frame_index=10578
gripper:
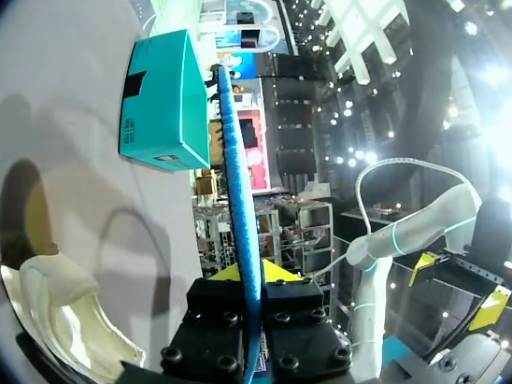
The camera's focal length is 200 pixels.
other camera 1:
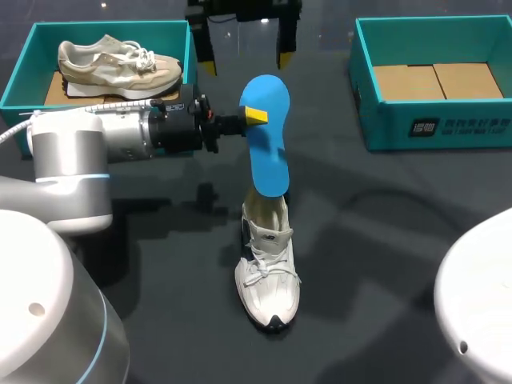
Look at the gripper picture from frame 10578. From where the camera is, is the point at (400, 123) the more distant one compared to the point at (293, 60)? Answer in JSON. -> {"answer": false}
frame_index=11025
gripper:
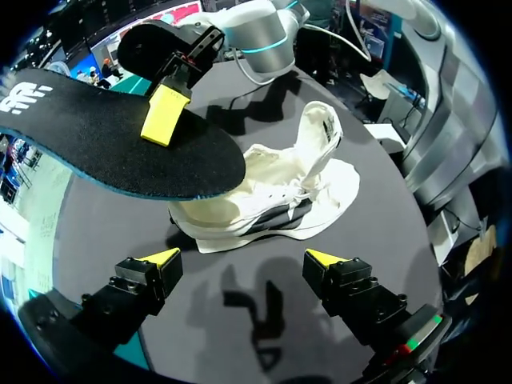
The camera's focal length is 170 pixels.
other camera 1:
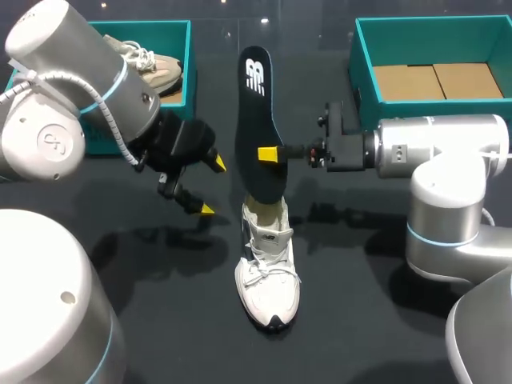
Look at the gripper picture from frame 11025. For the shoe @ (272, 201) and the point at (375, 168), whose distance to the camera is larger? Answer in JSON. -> {"answer": "point at (375, 168)"}
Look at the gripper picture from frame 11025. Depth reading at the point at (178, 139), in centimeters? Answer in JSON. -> {"answer_cm": 12}
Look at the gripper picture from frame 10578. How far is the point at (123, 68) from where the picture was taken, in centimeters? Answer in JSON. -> {"answer_cm": 29}
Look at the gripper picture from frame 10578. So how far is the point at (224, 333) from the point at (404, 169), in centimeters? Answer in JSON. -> {"answer_cm": 556}
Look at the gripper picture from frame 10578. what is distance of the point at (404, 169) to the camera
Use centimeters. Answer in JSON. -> {"answer_cm": 404}
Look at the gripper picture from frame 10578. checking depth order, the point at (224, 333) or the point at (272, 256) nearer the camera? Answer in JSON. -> {"answer": "point at (224, 333)"}
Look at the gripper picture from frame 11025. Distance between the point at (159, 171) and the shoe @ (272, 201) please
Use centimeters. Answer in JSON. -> {"answer_cm": 11}
